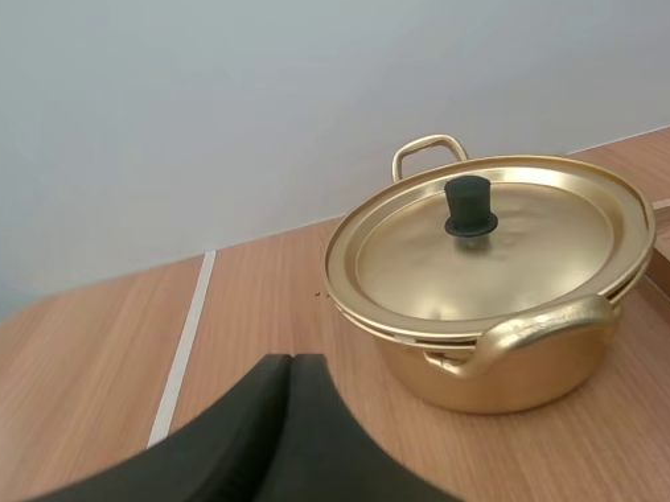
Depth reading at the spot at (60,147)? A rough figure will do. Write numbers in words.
forty-four centimetres
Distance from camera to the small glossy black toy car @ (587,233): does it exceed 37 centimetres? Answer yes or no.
not in view
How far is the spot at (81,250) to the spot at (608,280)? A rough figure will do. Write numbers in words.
forty-six centimetres
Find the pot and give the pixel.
(504,356)
